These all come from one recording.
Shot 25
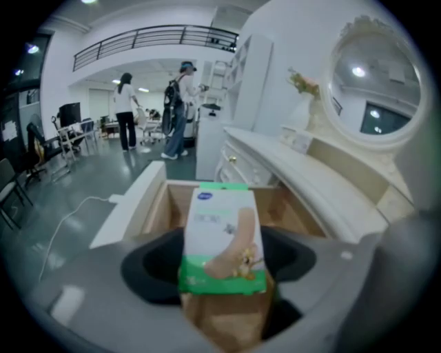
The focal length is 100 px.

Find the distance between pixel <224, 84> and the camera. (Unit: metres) 1.470 m.
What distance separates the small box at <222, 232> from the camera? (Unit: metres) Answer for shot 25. 0.084 m.
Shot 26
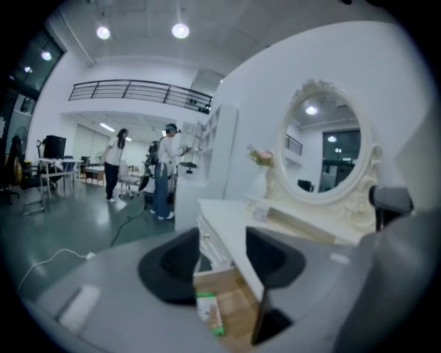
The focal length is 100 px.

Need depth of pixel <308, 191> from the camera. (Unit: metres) 0.432 m.
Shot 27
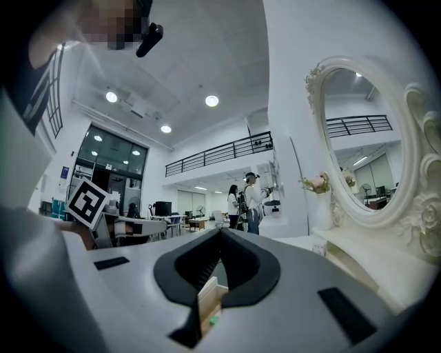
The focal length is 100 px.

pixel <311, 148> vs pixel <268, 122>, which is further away Pixel <268, 122>.
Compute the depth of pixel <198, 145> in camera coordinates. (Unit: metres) 5.140 m.
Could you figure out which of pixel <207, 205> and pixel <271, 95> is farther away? Pixel <207, 205>.
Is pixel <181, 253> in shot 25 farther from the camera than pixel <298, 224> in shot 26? Nope.
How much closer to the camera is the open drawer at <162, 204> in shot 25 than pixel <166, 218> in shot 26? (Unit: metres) 1.445 m.
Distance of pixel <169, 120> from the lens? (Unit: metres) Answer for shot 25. 1.352 m.
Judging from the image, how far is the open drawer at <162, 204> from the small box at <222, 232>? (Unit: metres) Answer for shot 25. 0.097 m.
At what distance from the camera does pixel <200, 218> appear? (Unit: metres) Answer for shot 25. 0.092 m.
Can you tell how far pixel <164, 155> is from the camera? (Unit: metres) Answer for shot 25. 1.616 m.
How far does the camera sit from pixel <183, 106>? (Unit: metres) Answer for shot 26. 2.886 m.
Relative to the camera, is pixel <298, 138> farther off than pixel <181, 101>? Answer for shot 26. Nope.
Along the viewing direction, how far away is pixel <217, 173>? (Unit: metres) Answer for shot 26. 1.279 m.
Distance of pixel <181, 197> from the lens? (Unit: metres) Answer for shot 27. 5.932 m.
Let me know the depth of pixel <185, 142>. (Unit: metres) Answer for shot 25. 2.246 m.
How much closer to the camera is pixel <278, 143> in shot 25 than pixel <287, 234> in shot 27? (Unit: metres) 0.581 m.
